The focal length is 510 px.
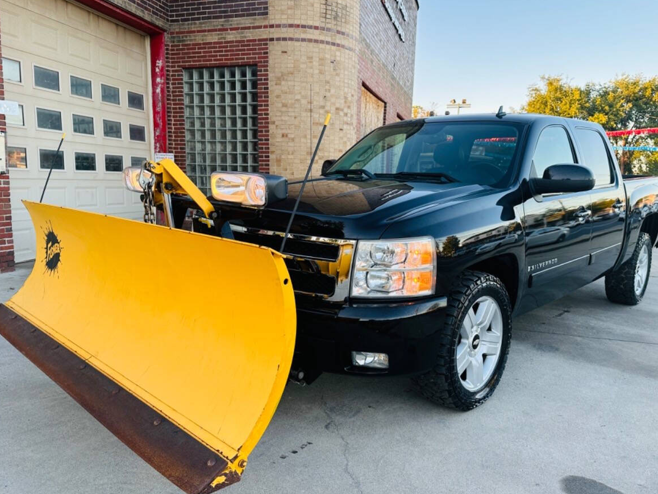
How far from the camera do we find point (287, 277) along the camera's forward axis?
2027 mm

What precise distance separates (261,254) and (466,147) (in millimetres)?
2396

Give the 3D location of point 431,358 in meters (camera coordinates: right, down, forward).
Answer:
(0.55, 0.60, 2.73)

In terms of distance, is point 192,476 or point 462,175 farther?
point 462,175

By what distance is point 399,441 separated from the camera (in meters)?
2.79

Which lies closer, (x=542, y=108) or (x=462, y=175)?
(x=462, y=175)

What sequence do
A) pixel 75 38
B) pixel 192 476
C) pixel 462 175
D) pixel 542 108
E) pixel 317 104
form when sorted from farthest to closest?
pixel 542 108
pixel 317 104
pixel 75 38
pixel 462 175
pixel 192 476

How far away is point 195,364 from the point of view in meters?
2.36

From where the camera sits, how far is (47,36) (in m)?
7.25

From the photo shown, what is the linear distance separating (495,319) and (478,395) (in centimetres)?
48

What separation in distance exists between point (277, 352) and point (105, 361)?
3.94 ft

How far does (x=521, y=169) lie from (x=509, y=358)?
1529 mm

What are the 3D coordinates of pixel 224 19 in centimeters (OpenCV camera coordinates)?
(-192, -419, 946)

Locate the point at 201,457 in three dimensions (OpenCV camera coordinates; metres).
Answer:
(-0.49, 0.81, 1.95)

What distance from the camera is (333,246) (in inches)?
102

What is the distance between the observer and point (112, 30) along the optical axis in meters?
8.46

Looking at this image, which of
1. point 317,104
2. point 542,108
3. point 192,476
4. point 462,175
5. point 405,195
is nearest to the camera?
point 192,476

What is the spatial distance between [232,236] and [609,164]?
378 centimetres

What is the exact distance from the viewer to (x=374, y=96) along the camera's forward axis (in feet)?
42.4

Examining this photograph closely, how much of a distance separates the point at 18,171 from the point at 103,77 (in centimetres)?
225

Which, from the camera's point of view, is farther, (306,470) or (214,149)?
(214,149)

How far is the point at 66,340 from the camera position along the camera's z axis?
299 cm

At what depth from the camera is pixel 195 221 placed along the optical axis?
3620 millimetres
